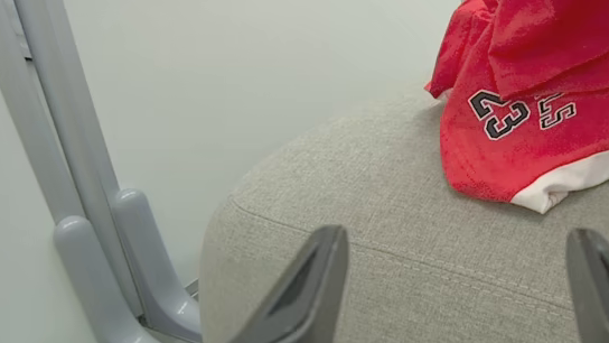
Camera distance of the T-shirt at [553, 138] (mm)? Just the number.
314

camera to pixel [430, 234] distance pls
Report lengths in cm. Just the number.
31.5

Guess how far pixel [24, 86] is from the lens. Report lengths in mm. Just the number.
580

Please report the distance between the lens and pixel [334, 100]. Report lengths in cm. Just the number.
95.4

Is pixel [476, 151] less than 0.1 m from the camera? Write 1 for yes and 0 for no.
0

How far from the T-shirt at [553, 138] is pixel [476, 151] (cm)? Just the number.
4.8

